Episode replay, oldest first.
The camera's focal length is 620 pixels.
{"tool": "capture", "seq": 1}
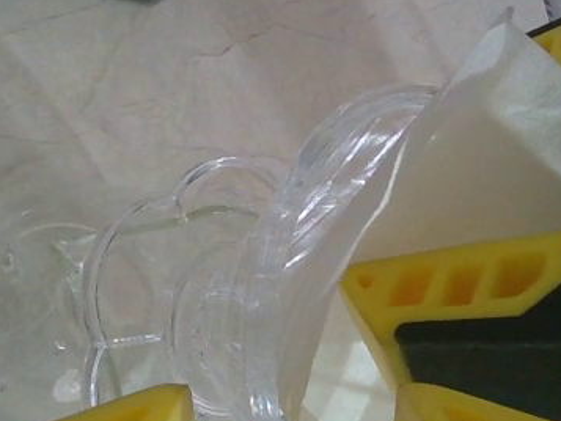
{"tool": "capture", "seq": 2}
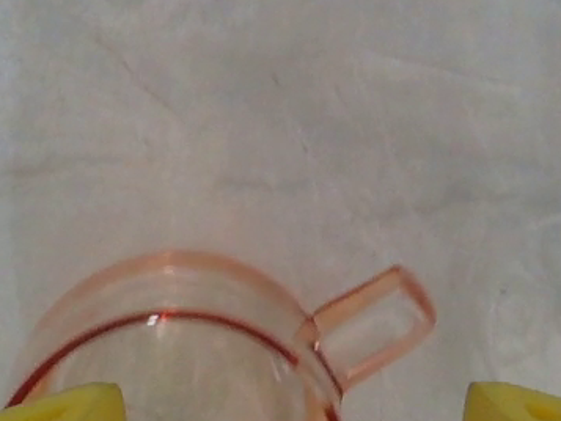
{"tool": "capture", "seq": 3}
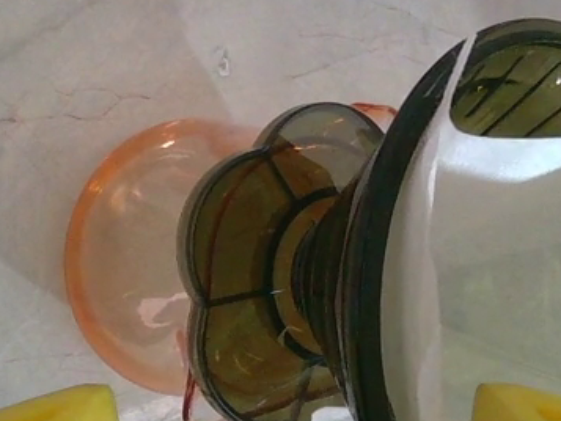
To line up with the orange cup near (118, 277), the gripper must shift left.
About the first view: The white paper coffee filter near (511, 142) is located 71mm from the end effector's fingertips.
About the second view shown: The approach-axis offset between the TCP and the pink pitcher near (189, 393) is 87mm.
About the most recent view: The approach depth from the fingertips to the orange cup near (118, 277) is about 123mm.
